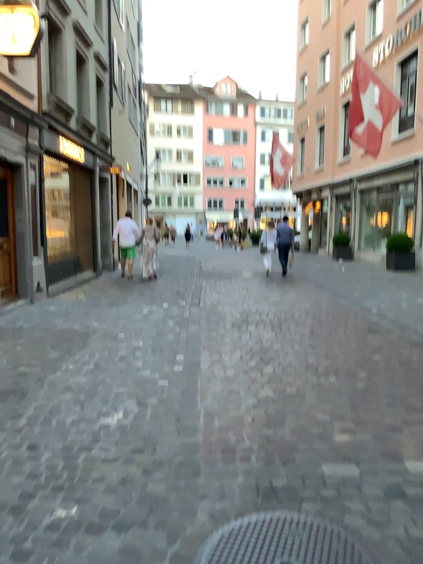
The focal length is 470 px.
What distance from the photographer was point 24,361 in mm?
4527

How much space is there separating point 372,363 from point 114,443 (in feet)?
7.48

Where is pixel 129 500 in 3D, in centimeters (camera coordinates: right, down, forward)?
(-40, 110, 230)

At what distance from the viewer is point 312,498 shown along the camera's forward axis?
2.24 meters

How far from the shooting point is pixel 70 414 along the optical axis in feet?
10.8

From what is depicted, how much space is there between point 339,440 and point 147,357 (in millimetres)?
2329

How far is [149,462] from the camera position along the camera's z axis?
2.65m

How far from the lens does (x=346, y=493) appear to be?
228cm

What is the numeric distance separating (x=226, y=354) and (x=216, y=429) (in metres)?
1.45

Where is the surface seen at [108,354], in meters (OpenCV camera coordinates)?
(-1.06, 0.81, 4.82)

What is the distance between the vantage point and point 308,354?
4277 millimetres

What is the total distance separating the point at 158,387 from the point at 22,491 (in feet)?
5.36

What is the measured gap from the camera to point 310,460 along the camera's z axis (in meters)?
2.64

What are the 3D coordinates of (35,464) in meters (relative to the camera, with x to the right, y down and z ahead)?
(-0.97, 1.04, 2.59)

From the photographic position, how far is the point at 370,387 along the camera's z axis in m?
3.54

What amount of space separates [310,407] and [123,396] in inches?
57.1

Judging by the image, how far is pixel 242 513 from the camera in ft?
6.98

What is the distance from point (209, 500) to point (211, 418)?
3.07ft
